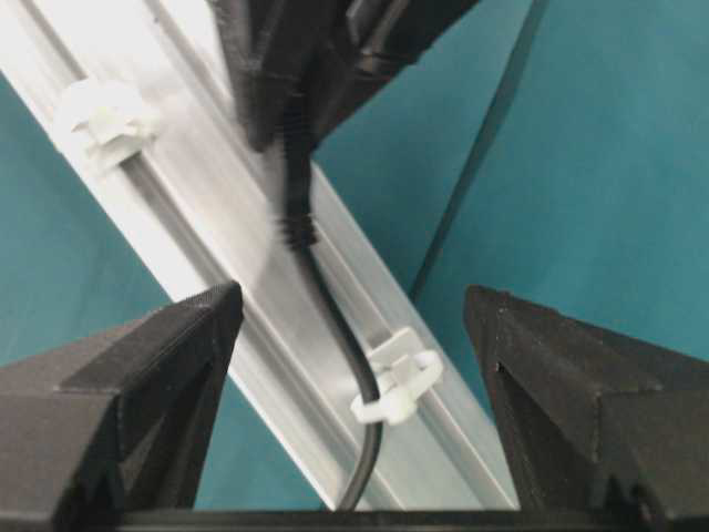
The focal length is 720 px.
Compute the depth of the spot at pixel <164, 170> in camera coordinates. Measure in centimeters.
Roughly 22.1 cm.
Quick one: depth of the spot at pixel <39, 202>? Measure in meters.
Roughly 0.232 m.
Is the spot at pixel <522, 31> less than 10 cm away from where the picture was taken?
Nope.
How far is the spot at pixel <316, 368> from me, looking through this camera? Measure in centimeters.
Roughly 24.5 cm.
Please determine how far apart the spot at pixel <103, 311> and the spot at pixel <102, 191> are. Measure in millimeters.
Roughly 45 mm.
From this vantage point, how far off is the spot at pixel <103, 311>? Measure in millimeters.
Roughly 240 mm.
